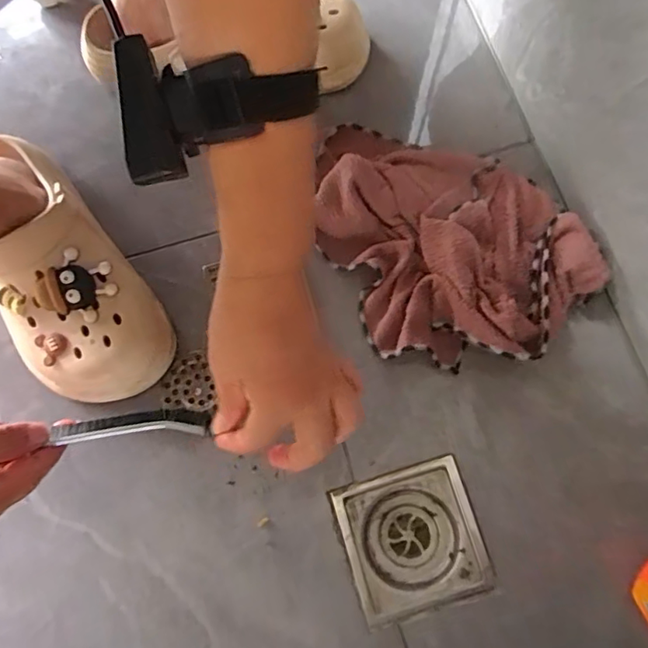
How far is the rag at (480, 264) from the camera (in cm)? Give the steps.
Edges: (318, 247), (600, 249)
True size across the line of sight ≈ 22.8 cm
Apparent size = √((600 - 318)² + (249 - 247)²) = 282 px
Focal length ≈ 540 px
Depth = focal length × true size / apparent size = 540 × 22.8 / 282 = 43.7 cm
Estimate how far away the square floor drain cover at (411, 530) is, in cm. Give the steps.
Edges: (390, 471), (433, 610)
True size across the line of sight ≈ 10.9 cm
Apparent size = √((433 - 390)² + (610 - 471)²) = 145 px
Depth = focal length × true size / apparent size = 540 × 10.9 / 145 = 40.6 cm
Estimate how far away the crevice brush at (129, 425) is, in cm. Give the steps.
Edges: (48, 432), (211, 421)
True size across the line of sight ≈ 10.8 cm
Apparent size = √((211 - 48)² + (432 - 421)²) = 163 px
Depth = focal length × true size / apparent size = 540 × 10.8 / 163 = 35.8 cm
